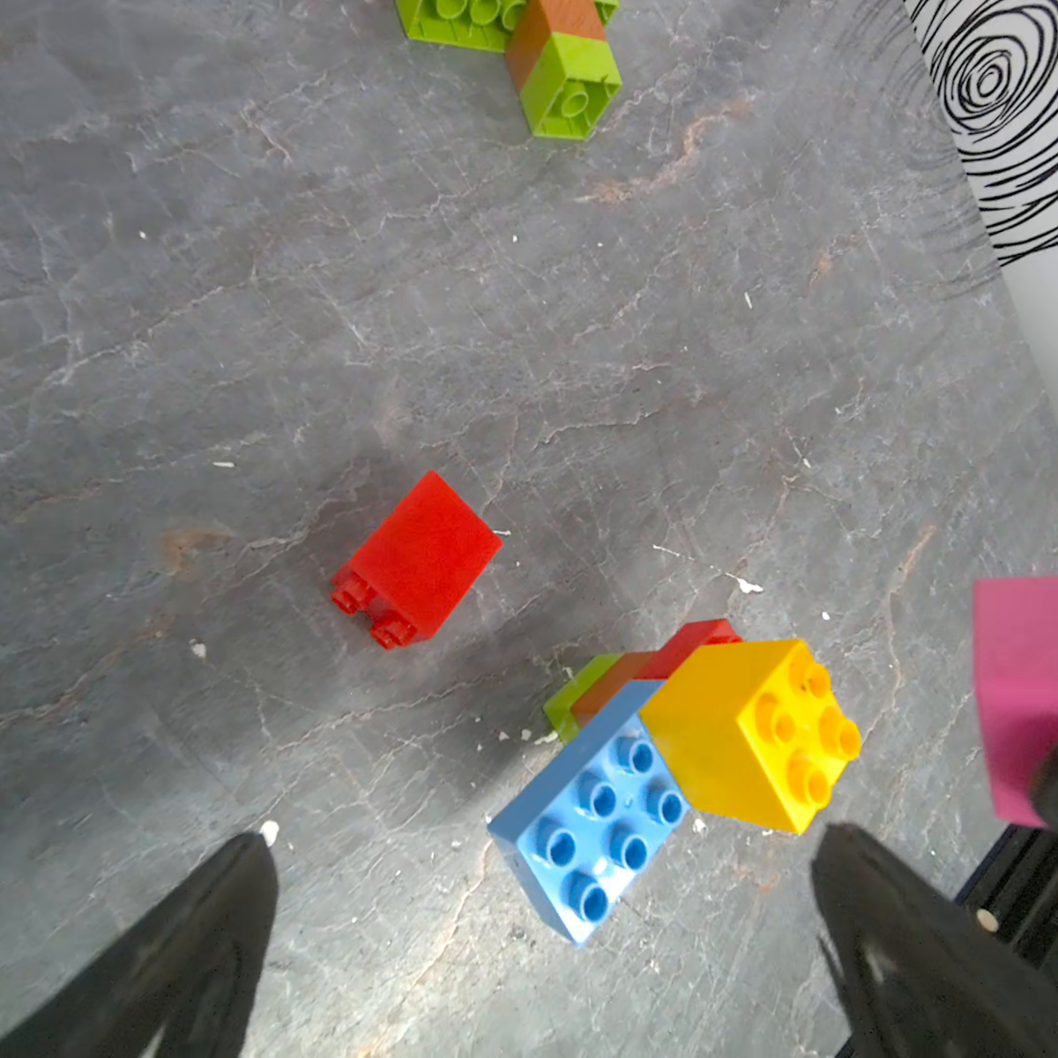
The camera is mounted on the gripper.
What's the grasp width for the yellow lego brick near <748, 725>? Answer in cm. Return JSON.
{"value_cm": 4.8}
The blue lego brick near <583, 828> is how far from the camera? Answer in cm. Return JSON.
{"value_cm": 15.6}
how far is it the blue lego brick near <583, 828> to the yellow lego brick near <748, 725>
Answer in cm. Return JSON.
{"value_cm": 5.1}
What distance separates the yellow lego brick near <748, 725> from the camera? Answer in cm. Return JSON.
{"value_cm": 14.0}
